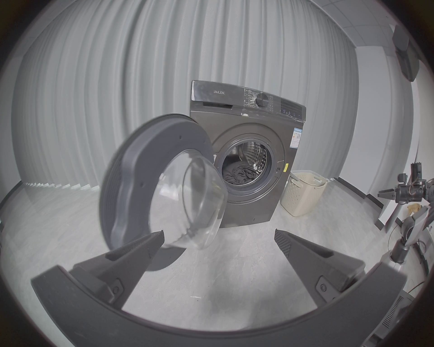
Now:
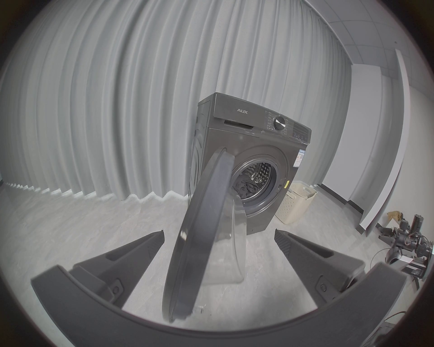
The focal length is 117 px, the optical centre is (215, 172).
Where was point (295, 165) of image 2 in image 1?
[292, 145]
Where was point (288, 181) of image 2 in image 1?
[287, 164]
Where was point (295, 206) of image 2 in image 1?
[302, 195]
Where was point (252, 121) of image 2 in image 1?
[231, 101]
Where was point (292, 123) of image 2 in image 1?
[278, 100]
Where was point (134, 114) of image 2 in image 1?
[140, 113]
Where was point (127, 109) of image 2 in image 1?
[134, 109]
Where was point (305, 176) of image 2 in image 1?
[319, 168]
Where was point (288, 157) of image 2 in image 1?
[282, 136]
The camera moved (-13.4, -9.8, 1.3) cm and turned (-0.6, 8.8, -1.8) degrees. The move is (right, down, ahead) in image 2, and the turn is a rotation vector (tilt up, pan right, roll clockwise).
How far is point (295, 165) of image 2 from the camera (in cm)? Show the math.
In image 1: (292, 145)
Lens distortion: too large to triangulate
Depth ≈ 61.0 cm
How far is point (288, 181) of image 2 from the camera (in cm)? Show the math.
In image 1: (287, 164)
Lens distortion: too large to triangulate
Depth ≈ 65.8 cm
